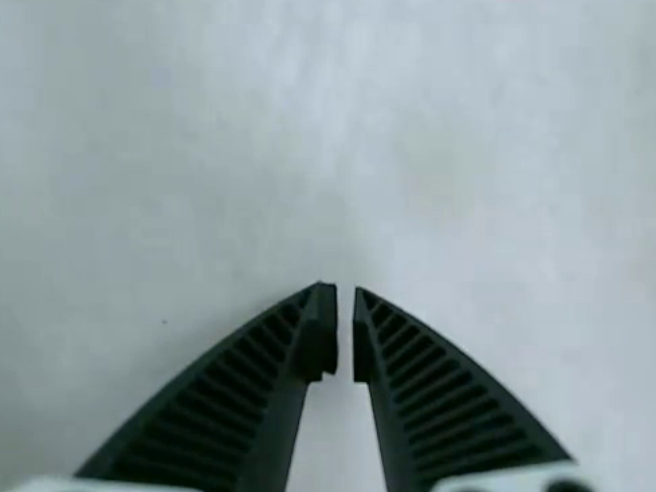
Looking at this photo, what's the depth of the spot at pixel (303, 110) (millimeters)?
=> About 134 millimeters
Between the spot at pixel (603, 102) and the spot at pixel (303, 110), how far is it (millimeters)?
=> About 65 millimeters
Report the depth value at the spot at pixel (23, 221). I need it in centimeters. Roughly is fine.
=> About 15 centimeters
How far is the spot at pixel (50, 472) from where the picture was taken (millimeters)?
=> About 148 millimeters
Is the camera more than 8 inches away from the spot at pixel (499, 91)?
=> No
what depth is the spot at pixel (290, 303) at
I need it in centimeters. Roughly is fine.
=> About 12 centimeters
